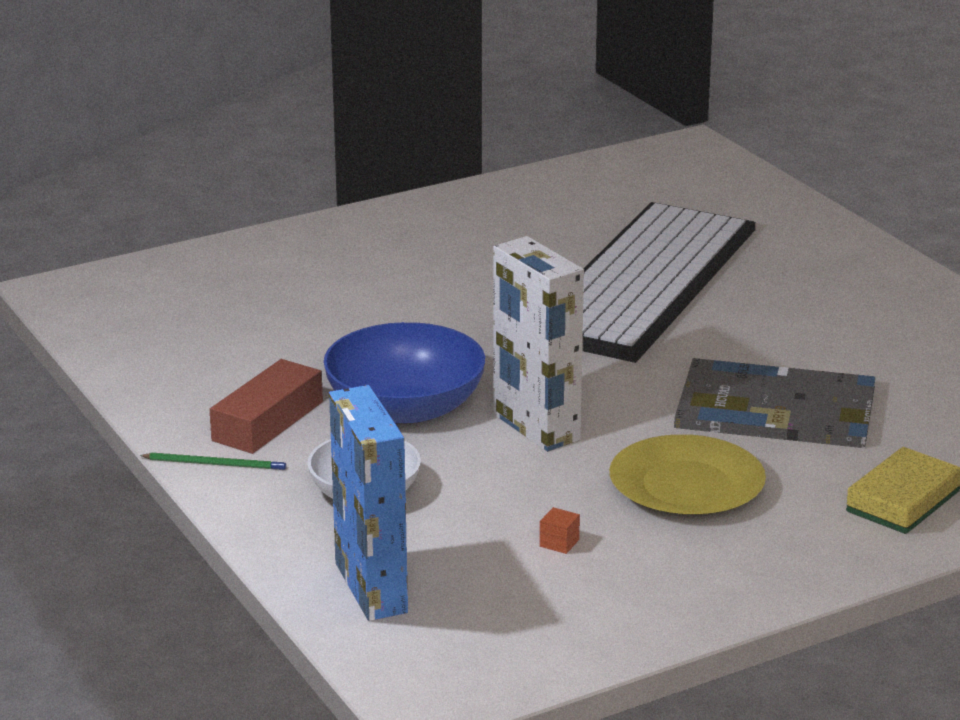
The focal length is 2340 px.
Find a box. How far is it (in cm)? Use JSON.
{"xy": [537, 342], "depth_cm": 220.5}
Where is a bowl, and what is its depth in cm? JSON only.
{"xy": [408, 367], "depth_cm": 237.1}
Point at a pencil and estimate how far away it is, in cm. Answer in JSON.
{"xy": [215, 461], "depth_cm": 222.1}
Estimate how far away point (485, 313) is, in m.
2.506
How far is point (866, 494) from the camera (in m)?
2.125
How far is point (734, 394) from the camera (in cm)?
232.1
